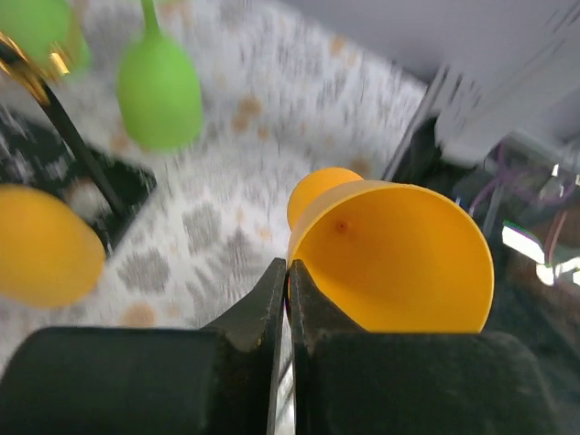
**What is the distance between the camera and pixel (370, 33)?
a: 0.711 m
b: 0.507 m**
a: 0.711 m

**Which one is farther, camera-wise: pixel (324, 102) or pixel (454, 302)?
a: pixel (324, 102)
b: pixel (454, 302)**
a: pixel (324, 102)

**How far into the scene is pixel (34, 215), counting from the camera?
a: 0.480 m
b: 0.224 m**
b: 0.224 m

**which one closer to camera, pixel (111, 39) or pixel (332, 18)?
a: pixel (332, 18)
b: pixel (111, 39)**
b: pixel (111, 39)

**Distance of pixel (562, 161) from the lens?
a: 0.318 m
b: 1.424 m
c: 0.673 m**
c: 0.673 m

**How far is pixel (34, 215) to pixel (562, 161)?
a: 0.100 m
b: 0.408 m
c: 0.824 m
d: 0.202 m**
c: 0.824 m

